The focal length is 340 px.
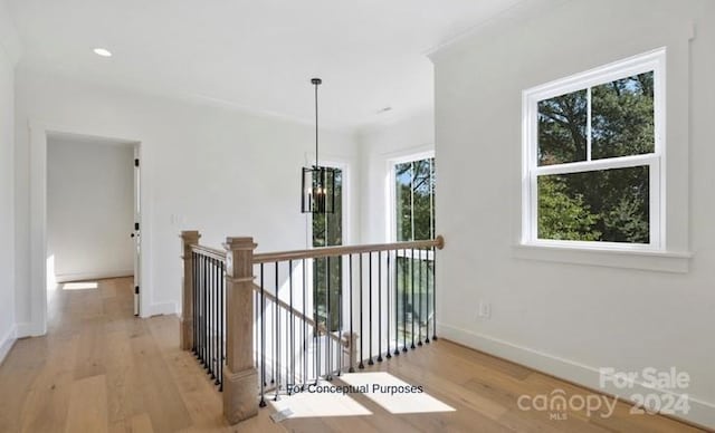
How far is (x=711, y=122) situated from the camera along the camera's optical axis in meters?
1.79

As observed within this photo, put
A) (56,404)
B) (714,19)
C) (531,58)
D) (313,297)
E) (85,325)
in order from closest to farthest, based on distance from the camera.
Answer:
(714,19) < (56,404) < (531,58) < (85,325) < (313,297)

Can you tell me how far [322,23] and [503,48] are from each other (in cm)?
142

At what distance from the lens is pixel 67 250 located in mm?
6043

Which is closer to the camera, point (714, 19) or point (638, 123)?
point (714, 19)

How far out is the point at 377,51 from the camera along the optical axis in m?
3.10

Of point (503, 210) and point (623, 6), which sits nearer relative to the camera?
point (623, 6)

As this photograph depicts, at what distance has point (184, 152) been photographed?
4191mm

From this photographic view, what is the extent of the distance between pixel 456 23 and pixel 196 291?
301 centimetres

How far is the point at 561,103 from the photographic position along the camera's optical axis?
248 centimetres

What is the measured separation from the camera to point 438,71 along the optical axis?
3.18 meters

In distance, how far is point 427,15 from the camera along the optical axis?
8.43 ft

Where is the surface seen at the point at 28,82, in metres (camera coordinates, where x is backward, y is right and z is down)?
(-3.33, -3.18, -1.30)

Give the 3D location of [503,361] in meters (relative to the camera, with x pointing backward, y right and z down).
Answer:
(-2.64, 1.12, 1.11)

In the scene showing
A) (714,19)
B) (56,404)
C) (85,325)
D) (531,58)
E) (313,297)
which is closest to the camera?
(714,19)

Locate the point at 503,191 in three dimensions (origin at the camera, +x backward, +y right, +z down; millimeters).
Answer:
(-2676, 1132, -195)

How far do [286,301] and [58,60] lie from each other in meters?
3.69

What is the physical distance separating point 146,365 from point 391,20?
10.6ft

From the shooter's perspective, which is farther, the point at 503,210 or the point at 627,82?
the point at 503,210

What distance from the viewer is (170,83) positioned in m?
3.73

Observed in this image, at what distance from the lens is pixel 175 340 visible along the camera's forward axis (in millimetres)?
3178

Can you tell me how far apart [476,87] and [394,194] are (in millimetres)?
2732

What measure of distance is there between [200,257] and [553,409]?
8.56 feet
